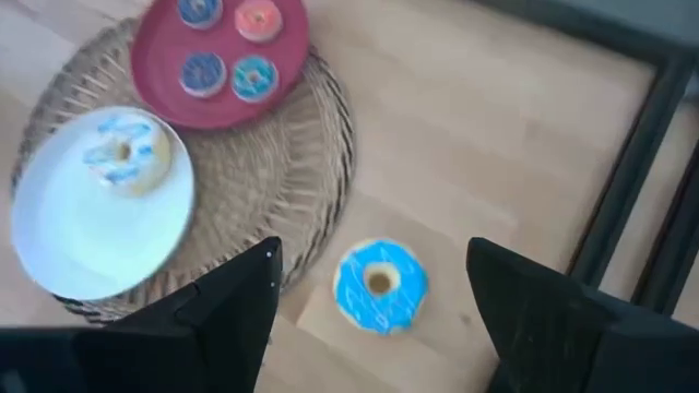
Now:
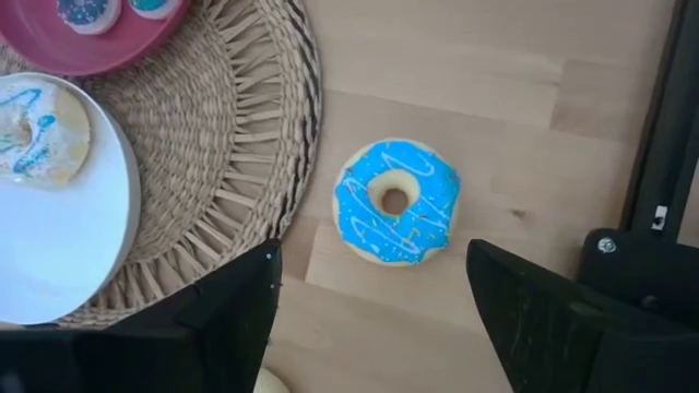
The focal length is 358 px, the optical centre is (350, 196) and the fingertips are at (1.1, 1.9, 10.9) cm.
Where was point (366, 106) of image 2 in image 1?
[377, 209]
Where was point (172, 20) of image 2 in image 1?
[260, 109]
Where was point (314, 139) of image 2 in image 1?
[334, 221]
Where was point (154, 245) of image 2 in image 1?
[186, 262]
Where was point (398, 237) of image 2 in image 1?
[375, 310]
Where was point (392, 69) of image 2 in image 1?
[403, 189]
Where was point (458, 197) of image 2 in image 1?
[425, 295]
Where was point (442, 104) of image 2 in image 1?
[431, 225]
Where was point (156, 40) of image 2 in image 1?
[244, 119]
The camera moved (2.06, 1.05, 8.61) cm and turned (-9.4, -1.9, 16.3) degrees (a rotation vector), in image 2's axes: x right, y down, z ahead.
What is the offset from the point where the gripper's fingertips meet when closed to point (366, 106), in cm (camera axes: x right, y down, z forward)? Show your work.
In image 1: (377, 209)
Lens distortion: small
Corrected for the turn = (377, 209) rotated by (9.4, 1.9, -16.3) degrees = (383, 141)
Shift in y = 141 - 106 = 35 px
Pixels from centre = 141 - 196 = -55 px
Depth = (focal length * move down - pixels from centre * move ahead) / shift = (358 * 1.05 - (-55) * 8.61) / 35 = (375.9 - (-473.55)) / 35 = 849.45 / 35 = 24.3 cm
Right of the camera = (x - centre x) * depth / focal length = (366 - 350) * 24.3 / 358 = 1.1 cm
Down from the camera = (y - centre y) * depth / focal length = (106 - 196) * 24.3 / 358 = -6.1 cm
From the fingertips = (right, down, depth) - fingertips = (1.1, -6.1, 24.3) - (1.1, 1.9, 10.9) = (0.0, -8.0, 13.4) cm
Between the fingers? no
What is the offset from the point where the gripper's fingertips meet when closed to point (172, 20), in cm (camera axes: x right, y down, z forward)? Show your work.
In image 1: (260, 109)
Lens distortion: small
Corrected for the turn = (260, 109) rotated by (9.4, 1.9, -16.3) degrees = (238, 75)
Shift in x = 238 - 172 = 66 px
Pixels from centre = 238 - 350 = -112 px
Depth = (focal length * move right - pixels from centre * move ahead) / shift = (358 * 2.06 - (-112) * 8.61) / 66 = (737.48 - (-964.32)) / 66 = 1701.8 / 66 = 25.8 cm
Right of the camera: about -13.1 cm
Down from the camera: about -12.9 cm
From the fingertips = (right, down, depth) - fingertips = (-13.1, -12.9, 25.8) - (1.1, 1.9, 10.9) = (-14.2, -14.8, 14.9) cm
Between the fingers? no
